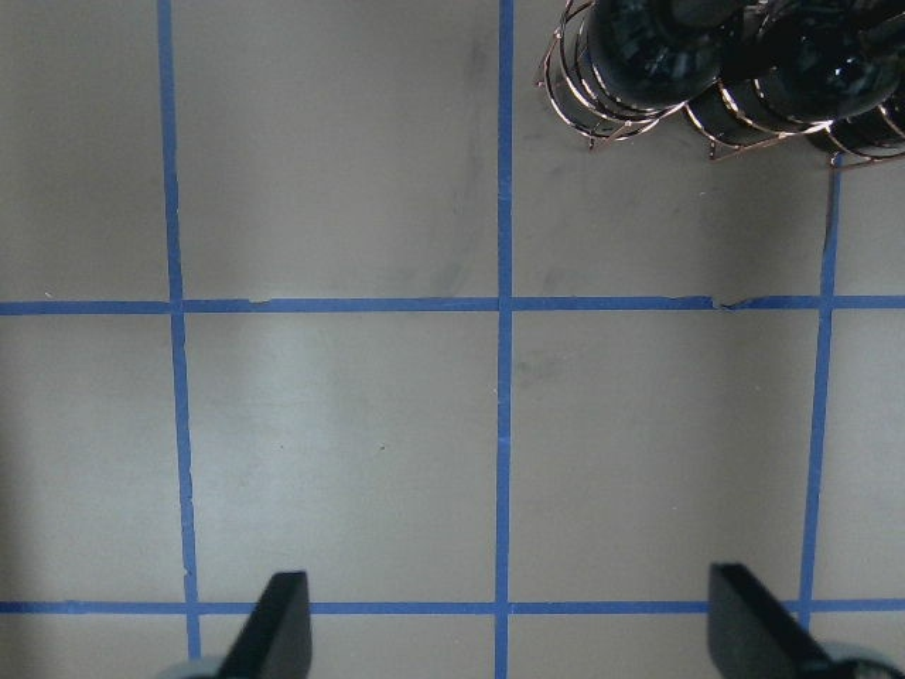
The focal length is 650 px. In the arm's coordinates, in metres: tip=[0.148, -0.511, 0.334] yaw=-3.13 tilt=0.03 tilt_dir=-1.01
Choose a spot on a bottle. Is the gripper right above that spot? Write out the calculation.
Bottle: at (655, 50)
Going straight down, the gripper lands at: (480, 388)
Offset right in the image ≈ 0.078 m
Offset up in the image ≈ 0.180 m
Image right, in the arm's axes = (cos(yaw), sin(yaw)) = (cos(-3.13), sin(-3.13)) = (-1.000, -0.012)
Image up, in the arm's axes = (-sin(yaw), cos(yaw)) = (0.012, -1.000)
Move = offset right × image right + offset up × image up = 0.078 × (-1.000, -0.012) + 0.180 × (0.012, -1.000) = (-0.076, -0.181) m
Goal = tip + move = (0.148, -0.511) + (-0.076, -0.181) = (0.072, -0.692) m
Length of the move = √((-0.076)² + (-0.181)²) = 0.196 m
Lined up (within 0.02 m)? 0.196 ≥ 0.02, so no
